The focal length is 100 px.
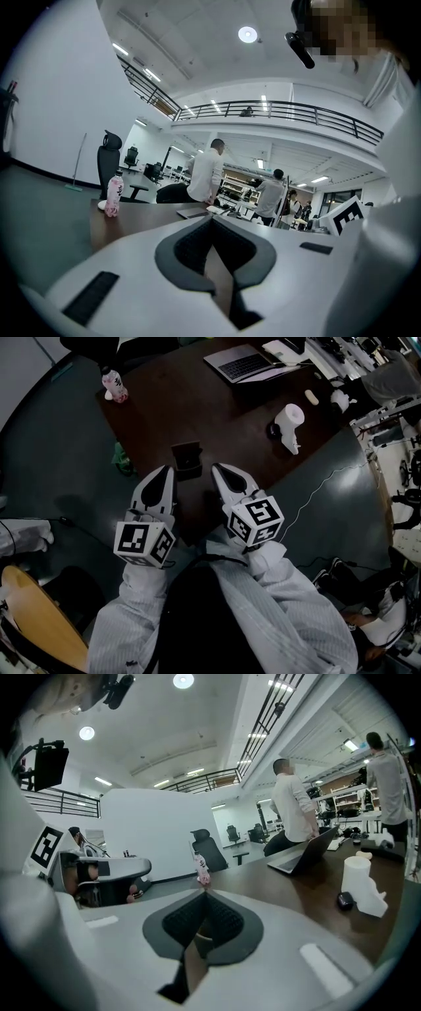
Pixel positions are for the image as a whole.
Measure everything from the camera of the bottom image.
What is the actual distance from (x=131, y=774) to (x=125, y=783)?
0.761 meters

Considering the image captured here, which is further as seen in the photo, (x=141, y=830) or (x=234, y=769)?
(x=234, y=769)

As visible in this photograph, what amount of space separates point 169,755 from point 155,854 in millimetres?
5617

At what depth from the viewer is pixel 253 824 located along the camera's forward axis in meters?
4.999

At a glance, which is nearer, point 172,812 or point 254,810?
point 172,812

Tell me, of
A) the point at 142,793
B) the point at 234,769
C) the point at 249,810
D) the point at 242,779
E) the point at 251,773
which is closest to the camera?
the point at 142,793

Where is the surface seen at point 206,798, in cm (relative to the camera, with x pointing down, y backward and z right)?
(-112.5, -256.9, -5.2)

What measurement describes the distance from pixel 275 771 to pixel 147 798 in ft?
9.927

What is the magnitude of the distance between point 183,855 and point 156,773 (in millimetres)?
6126

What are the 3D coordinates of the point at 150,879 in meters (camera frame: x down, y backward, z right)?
(1.155, -2.559, -1.712)

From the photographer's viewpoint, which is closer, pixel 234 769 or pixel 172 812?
pixel 172 812

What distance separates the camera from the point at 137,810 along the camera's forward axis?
8.164 ft

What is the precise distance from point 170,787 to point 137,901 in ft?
15.073

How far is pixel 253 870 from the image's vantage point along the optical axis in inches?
23.08

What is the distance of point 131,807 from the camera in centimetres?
248.2

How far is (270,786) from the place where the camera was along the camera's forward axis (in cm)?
407.4

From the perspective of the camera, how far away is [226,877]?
0.605 m

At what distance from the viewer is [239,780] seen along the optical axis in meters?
4.047

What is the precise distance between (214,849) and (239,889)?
0.992 m

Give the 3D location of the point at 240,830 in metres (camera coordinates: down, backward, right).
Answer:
(-0.518, -4.991, 1.672)

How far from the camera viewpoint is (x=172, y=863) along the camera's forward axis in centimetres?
257.9

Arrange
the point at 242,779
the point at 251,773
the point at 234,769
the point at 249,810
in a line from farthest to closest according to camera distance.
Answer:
1. the point at 249,810
2. the point at 234,769
3. the point at 242,779
4. the point at 251,773

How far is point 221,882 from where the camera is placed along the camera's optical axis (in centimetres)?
55.5
